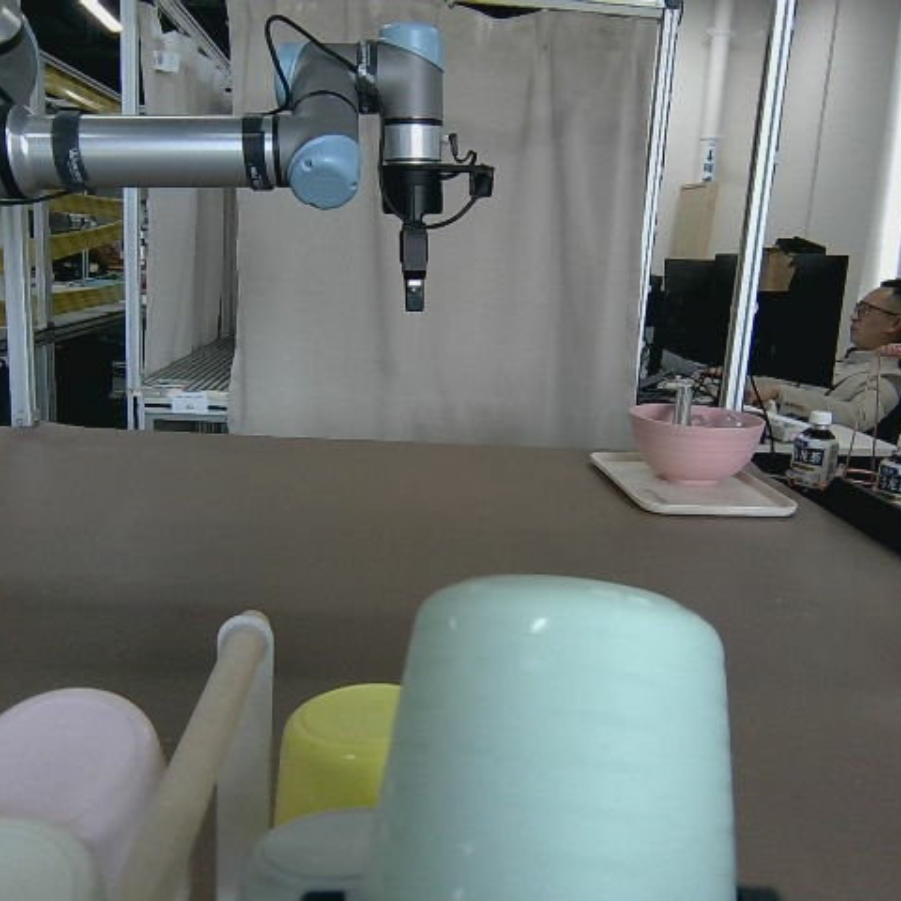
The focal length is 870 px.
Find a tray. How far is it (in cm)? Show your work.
Pixel: (742, 496)
Opposite edges: (607, 476), (794, 508)
Apparent size = √((794 − 607)² + (508 − 476)²) = 190 px
Physical size ≈ 25.5 cm
Depth = focal length × physical size / apparent size = 870 × 25.5 / 190 = 116.8 cm
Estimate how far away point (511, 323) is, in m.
2.007
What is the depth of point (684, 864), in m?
0.114
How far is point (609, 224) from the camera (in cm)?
198.4
